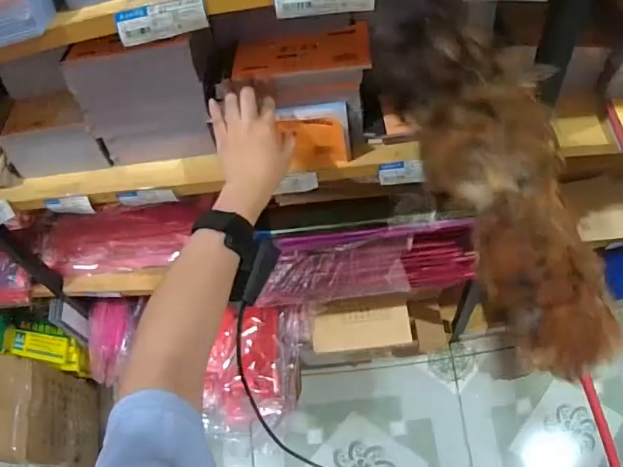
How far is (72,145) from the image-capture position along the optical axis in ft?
2.054

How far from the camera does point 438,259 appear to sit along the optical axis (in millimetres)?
865

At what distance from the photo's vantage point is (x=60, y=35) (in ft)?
1.319

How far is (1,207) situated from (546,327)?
77.4cm

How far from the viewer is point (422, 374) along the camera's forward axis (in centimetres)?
136.1

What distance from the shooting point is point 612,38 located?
534 mm

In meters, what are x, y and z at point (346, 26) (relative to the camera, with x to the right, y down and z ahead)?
(0.038, -0.254, 0.552)

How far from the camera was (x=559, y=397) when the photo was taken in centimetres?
124.8

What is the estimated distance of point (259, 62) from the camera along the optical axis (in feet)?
1.766

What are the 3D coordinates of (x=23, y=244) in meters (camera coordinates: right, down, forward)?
(-0.617, 0.037, 0.887)

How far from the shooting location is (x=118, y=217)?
85.6 cm

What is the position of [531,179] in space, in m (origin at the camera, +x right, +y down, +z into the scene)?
(0.197, -0.047, 0.397)

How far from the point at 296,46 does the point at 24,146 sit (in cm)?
43.6

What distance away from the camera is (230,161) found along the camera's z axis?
47.7 centimetres
